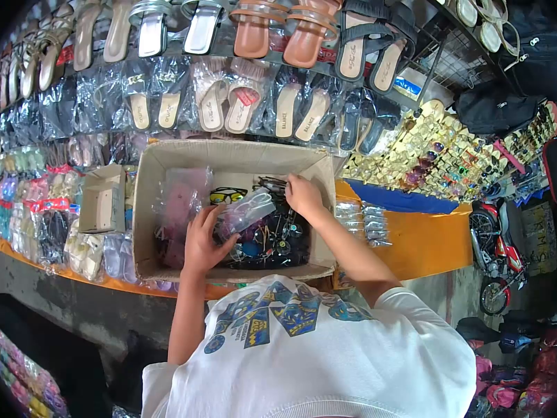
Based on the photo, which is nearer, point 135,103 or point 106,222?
point 135,103

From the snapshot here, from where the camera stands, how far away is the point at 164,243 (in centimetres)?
57.2

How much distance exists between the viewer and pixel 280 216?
686 mm

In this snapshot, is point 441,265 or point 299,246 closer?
point 299,246

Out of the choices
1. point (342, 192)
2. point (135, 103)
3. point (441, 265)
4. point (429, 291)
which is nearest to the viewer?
point (135, 103)

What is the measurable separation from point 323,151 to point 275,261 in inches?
14.12

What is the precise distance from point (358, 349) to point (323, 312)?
0.077 m

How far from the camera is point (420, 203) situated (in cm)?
112.3

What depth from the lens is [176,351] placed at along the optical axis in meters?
0.354

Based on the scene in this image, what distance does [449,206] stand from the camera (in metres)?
1.152

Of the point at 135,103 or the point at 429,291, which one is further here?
the point at 429,291

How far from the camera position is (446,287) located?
1.793 metres

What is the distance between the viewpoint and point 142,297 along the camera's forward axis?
1228 mm

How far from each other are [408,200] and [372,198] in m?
0.267

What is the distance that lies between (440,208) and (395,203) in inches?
17.12

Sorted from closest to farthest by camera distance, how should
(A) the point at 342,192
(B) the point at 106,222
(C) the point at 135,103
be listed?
(C) the point at 135,103, (B) the point at 106,222, (A) the point at 342,192

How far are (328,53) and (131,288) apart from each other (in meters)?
1.003

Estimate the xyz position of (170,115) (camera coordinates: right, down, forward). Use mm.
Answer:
(-282, -244, 467)

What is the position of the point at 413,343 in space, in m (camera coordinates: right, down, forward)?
(0.148, 0.147, 0.166)

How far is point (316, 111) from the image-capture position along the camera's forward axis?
1.727 ft

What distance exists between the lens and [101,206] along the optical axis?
59.6 cm

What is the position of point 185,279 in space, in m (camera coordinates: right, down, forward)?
(-0.200, 0.148, 0.411)

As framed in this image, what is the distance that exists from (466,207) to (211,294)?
1.875 m
